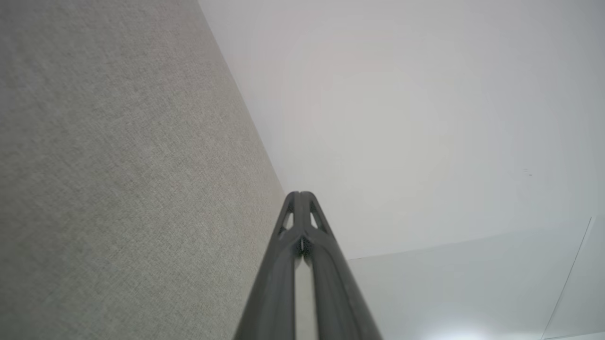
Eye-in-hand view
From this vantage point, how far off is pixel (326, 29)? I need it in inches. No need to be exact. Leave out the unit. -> 19
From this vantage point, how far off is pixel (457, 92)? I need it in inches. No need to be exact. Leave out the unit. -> 20
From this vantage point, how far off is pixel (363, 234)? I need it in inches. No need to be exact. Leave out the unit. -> 31
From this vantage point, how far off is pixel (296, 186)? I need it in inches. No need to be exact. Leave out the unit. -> 28
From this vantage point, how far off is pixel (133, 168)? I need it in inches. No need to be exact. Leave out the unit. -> 7
